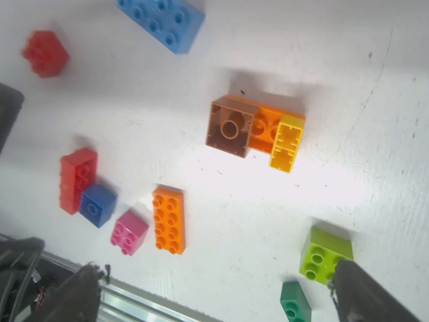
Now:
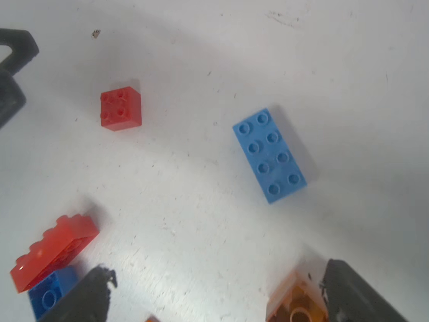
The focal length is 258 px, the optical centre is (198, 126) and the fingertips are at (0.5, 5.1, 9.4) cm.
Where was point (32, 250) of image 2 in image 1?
[61, 187]
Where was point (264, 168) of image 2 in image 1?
[154, 25]
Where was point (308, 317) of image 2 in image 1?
[234, 125]
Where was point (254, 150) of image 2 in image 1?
[139, 14]
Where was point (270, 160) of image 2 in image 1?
[155, 13]
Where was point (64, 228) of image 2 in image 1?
[67, 163]
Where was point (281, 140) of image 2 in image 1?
out of view
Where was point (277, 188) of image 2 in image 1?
[171, 36]
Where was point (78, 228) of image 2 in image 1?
[77, 159]
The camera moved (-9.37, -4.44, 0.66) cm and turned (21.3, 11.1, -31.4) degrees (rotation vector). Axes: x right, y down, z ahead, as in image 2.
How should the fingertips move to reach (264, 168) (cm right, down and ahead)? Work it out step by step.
In image 1: (154, 25)
Lens distortion: small
Corrected for the turn = (154, 25) rotated by (-21.3, -11.1, 31.4) degrees = (141, 99)
Parallax in x = 141 - 264 = -123 px
Pixels from centre = 141 - 198 = -57 px
Depth = (focal length × move right - pixels from centre × move ahead) / parallax = (258 × (-9.37) - (-57) × 0.66) / (-123) = (-2417.46 - (-37.62)) / (-123) = -2379.84 / (-123) = 19.3 cm
Right of the camera ≈ 4.9 cm
Down from the camera ≈ 2.9 cm
Offset = (right, down, depth) - fingertips = (4.9, 2.9, 19.3) - (0.5, 5.1, 9.4) = (4.4, -2.2, 9.9) cm
Would the fingertips close on that exact spot? no
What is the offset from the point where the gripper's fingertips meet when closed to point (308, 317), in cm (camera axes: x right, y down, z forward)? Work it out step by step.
In image 1: (234, 125)
Lens distortion: small
Corrected for the turn = (234, 125) rotated by (-21.3, -11.1, 31.4) degrees = (154, 227)
Parallax in x = 154 - 308 = -154 px
Pixels from centre = 154 - 198 = -44 px
Depth = (focal length × move right - pixels from centre × move ahead) / parallax = (258 × (-9.37) - (-44) × 0.66) / (-154) = (-2417.46 - (-29.04)) / (-154) = -2388.42 / (-154) = 15.5 cm
Right of the camera ≈ 6.6 cm
Down from the camera ≈ 10.7 cm
Offset = (right, down, depth) - fingertips = (6.6, 10.7, 15.5) - (0.5, 5.1, 9.4) = (6.1, 5.6, 6.1) cm
Would the fingertips close on that exact spot? no
